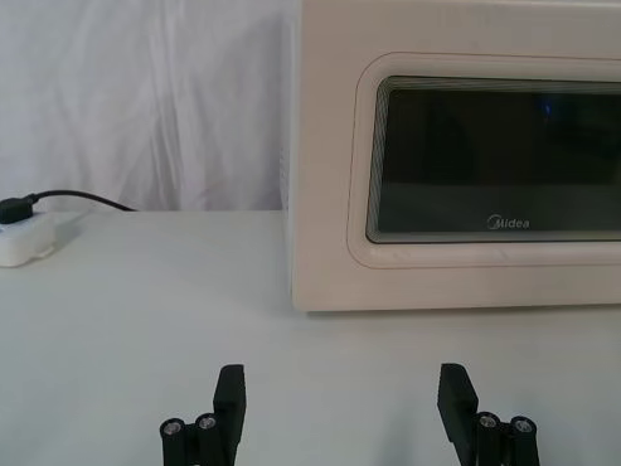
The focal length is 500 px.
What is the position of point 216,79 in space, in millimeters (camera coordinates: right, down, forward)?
(-120, -195, 628)

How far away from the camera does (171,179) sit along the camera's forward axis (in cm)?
67.8

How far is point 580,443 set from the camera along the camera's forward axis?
0.301m

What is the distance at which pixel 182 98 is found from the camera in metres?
0.634

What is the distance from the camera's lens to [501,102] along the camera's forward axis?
0.344 meters

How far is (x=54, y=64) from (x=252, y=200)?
301 millimetres

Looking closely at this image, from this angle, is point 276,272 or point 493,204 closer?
point 493,204

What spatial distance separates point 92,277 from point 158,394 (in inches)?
7.34

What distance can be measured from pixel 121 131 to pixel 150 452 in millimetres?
465

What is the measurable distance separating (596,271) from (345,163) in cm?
23.4

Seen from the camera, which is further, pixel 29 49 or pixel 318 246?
pixel 29 49

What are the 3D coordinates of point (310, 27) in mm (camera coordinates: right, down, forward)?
(0, -128, 304)

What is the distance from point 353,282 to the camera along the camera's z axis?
39.1 cm

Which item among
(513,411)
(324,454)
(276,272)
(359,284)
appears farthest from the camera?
(276,272)

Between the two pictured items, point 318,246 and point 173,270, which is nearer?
point 318,246

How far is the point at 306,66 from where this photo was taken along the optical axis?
1.030 ft

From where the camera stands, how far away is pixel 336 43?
1.016 ft

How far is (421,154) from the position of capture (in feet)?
1.168

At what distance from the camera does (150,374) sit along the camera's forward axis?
0.351m

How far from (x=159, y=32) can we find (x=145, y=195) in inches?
8.53

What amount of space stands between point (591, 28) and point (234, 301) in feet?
1.116

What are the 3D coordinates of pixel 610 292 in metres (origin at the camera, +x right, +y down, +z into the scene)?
(0.254, 0.051, 0.421)

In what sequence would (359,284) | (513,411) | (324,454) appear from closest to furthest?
(324,454), (513,411), (359,284)
